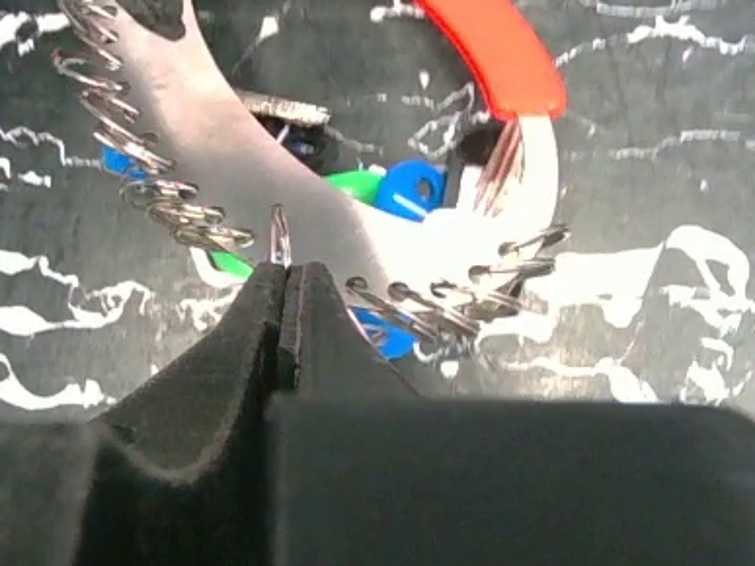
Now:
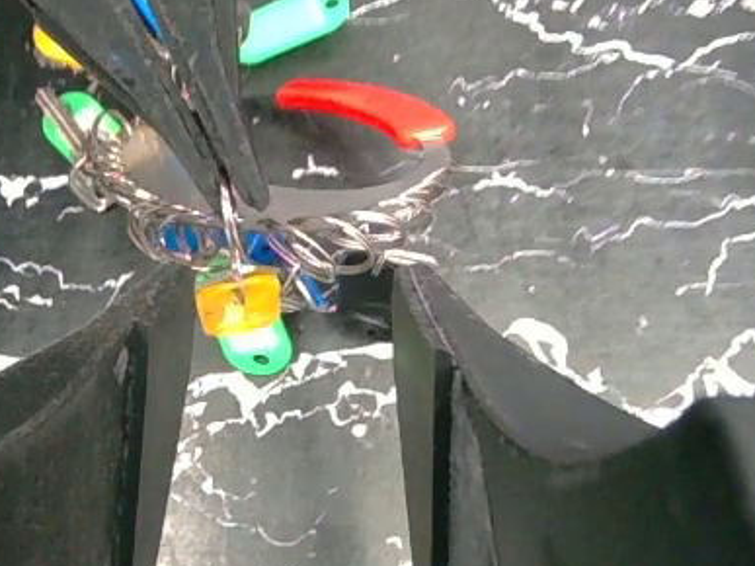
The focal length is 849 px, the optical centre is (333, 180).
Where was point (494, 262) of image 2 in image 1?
[650, 145]
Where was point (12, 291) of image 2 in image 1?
[1, 166]
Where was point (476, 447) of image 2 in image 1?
on the gripper
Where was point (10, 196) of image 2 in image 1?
out of view
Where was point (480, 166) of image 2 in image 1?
[638, 8]
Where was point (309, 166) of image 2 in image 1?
[393, 4]
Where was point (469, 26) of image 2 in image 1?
out of view
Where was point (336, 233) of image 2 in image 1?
moved
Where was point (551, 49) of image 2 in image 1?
out of view
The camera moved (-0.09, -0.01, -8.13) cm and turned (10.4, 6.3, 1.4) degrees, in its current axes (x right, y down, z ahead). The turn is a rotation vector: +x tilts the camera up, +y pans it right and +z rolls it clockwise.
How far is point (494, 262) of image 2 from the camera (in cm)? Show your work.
In image 1: (650, 145)
Lens distortion: small
With the camera's turn undone = (650, 145) rotated by (-10.4, -6.3, -1.4) degrees = (550, 292)
Disparity in x = 550 - 494 = 56 px
Pixels from centre = 550 - 333 = 217 px
Depth = (focal length × move right - pixels from centre × move ahead) / disparity = (849 × (-0.09) - 217 × (-8.13)) / 56 = (-76.41 - (-1764.21)) / 56 = 1687.8 / 56 = 30.1 cm
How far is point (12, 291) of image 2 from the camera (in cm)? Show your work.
In image 1: (1, 166)
Lens distortion: small
With the camera's turn undone = (1, 166) rotated by (-10.4, -6.3, -1.4) degrees = (-116, 335)
Disparity in x = -116 - 12 = -128 px
Pixels from centre = -116 - 333 = -449 px
Depth = (focal length × move right - pixels from centre × move ahead) / disparity = (849 × (-0.09) - (-449) × (-8.13)) / (-128) = (-76.41 - 3650.37) / (-128) = -3726.78 / (-128) = 29.1 cm
